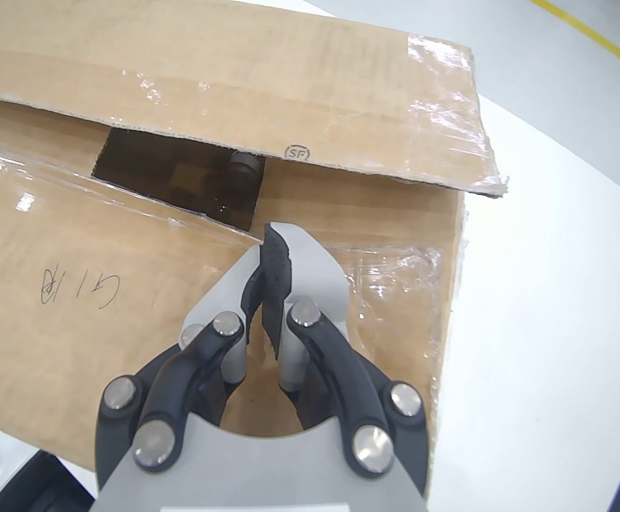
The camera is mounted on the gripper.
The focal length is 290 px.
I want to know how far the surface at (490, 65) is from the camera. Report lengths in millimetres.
1287 mm
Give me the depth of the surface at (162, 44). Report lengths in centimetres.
13.4 cm
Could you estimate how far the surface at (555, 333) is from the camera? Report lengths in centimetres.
30.7 cm
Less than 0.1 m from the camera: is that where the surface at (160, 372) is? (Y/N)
Y
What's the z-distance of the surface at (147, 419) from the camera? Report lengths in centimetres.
5.7 cm
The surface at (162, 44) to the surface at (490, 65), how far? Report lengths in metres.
1.615 m
